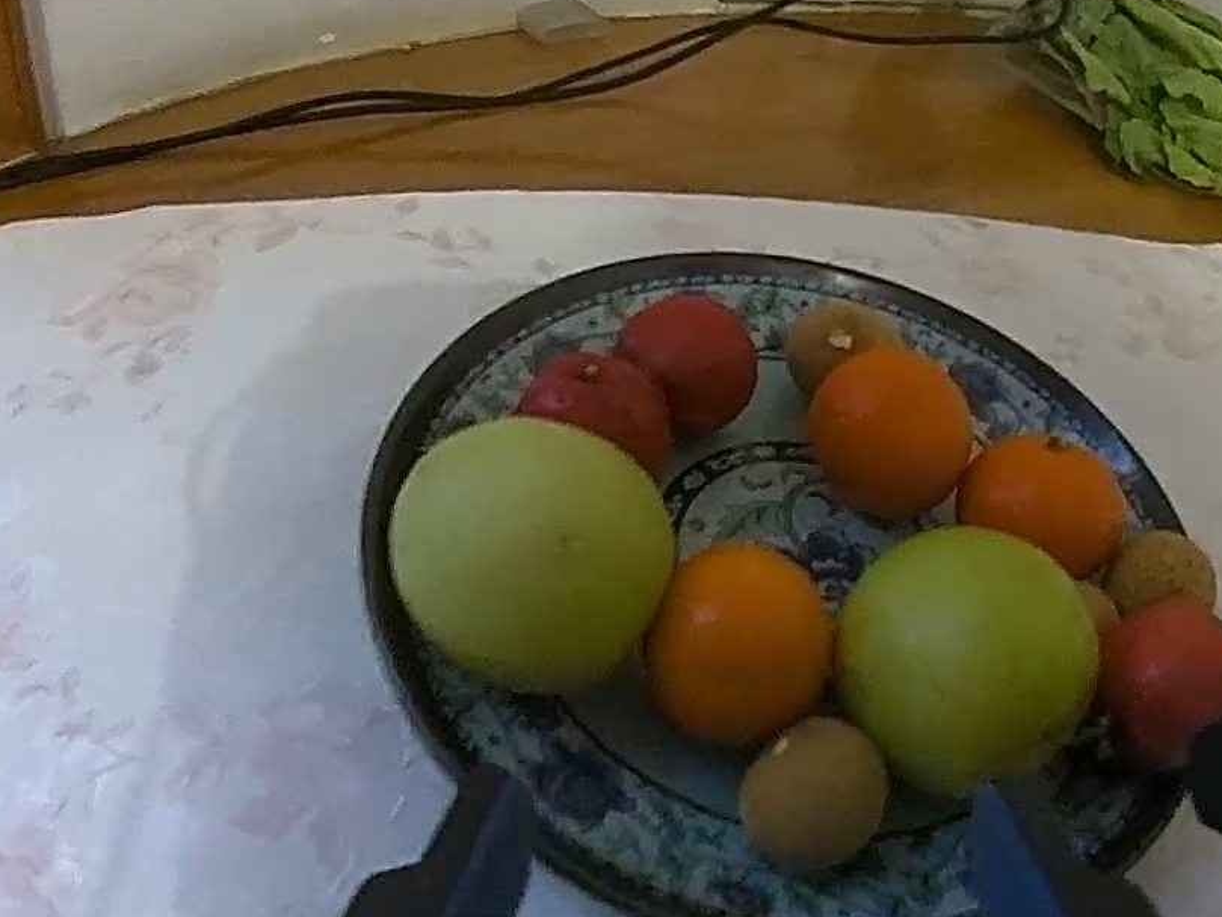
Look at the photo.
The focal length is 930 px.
How far should the jaws open to grab the orange near column 737, row 647? [centimetres] Just the number.
Answer: 2.8
How far off is the orange near column 737, row 647 from whoever took this picture? [centimetres] Just the number.
Answer: 14.0
Please estimate how far the plate near column 636, row 802 lies from the white floral cloth near column 41, row 701. [centimetres] Just the number.
Answer: 11.8
How far off is the plate near column 636, row 802 from whoever took this picture? [centimetres] Just the number.
Answer: 14.8
